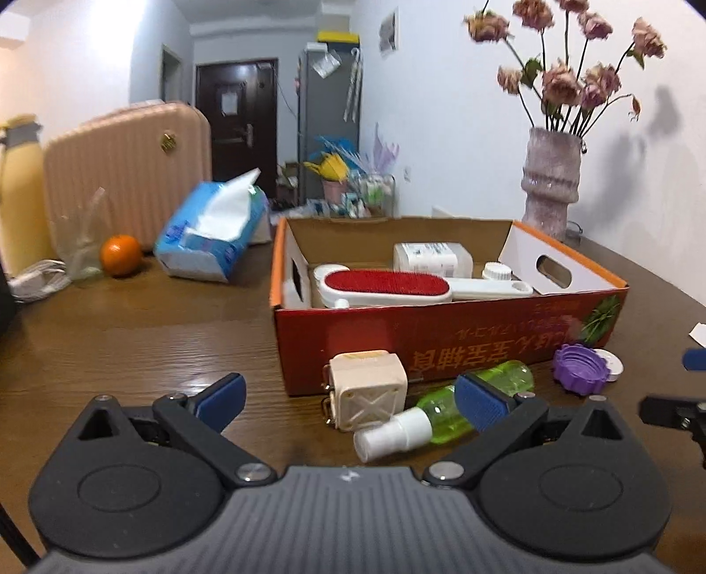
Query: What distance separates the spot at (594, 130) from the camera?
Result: The depth is 59.4 centimetres.
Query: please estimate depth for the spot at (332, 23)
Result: It's roughly 269.6 centimetres from the lens.
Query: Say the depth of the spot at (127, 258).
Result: Around 38.2 centimetres.
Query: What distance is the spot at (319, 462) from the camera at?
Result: It's about 17.2 centimetres away.
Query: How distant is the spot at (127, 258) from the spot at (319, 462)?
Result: Around 39.0 centimetres.
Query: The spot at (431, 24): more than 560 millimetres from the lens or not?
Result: Yes
